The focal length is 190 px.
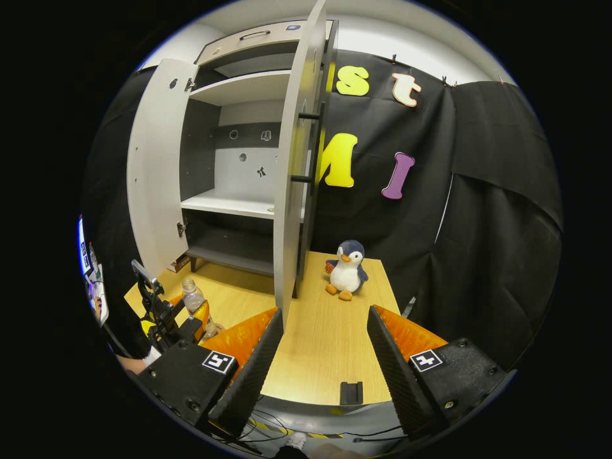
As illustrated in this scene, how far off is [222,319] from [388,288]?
66.9 centimetres

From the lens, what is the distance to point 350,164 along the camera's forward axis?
3.101ft

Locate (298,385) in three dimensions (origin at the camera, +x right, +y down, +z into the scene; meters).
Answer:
(-0.031, 0.426, 0.310)

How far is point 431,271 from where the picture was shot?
1048 mm

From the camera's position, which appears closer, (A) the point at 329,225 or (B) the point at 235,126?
(B) the point at 235,126

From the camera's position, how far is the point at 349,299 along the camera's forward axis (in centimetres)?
65.9

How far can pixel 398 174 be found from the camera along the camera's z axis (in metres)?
0.933

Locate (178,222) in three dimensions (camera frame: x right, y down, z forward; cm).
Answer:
(-52.0, -4.7, 64.5)

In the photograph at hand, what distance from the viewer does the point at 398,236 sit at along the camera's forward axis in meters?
1.085

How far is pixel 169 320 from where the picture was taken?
243 mm

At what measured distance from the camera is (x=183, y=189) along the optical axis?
0.637 metres

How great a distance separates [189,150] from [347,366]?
3.249 ft

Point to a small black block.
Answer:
(350, 393)

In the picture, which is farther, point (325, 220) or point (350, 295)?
point (325, 220)

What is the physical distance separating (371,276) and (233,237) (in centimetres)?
67.4

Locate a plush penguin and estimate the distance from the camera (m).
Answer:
[347,269], 0.651 m

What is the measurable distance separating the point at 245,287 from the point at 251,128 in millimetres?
746

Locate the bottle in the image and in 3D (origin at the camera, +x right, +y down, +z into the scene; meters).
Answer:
(193, 301), at (-0.245, 0.166, 0.327)

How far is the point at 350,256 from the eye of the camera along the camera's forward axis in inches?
25.01

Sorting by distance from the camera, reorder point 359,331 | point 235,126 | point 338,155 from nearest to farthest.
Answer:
point 359,331, point 235,126, point 338,155
